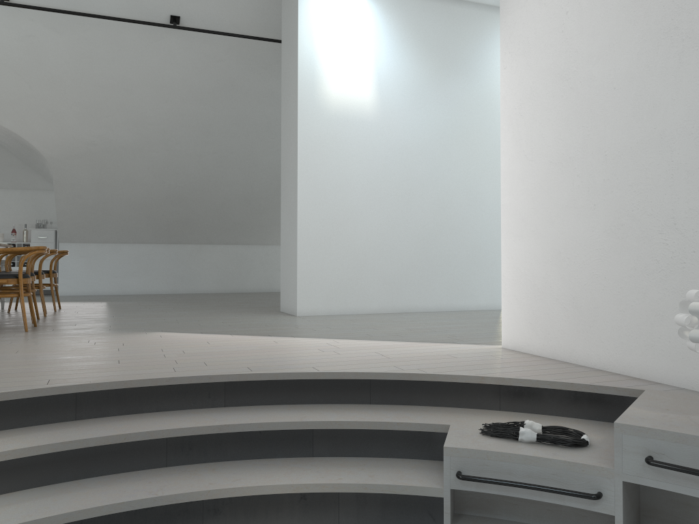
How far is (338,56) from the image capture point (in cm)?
686

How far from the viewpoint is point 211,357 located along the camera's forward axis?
3785mm

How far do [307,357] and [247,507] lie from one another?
51.1 inches

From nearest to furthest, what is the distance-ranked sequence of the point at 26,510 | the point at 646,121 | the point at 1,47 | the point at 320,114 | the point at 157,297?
1. the point at 26,510
2. the point at 646,121
3. the point at 320,114
4. the point at 1,47
5. the point at 157,297

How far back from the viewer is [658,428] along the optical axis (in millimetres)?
2178

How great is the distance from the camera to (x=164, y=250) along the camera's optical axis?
11.0 meters

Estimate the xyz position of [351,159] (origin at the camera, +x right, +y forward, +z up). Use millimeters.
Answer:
(19, 6887, 955)

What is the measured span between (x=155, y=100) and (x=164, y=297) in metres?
3.31

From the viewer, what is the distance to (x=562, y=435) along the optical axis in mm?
2693

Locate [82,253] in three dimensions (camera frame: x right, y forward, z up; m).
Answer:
(-4.64, 10.51, -0.17)

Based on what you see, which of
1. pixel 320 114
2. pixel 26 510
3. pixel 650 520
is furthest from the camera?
pixel 320 114

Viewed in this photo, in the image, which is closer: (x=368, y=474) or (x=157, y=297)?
(x=368, y=474)

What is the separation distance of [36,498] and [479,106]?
647cm

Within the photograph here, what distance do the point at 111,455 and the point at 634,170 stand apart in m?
2.91

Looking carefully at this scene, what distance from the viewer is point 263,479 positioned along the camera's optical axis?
2.63m

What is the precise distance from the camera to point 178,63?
8.10 meters

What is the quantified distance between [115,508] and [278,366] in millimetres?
1242

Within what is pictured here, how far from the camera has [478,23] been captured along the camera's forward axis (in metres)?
7.56

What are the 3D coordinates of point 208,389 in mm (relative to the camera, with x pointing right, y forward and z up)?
(-742, 3186, -770)

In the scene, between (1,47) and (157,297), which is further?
(157,297)

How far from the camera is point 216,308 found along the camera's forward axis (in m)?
7.74

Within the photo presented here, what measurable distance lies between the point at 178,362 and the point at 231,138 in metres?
6.27
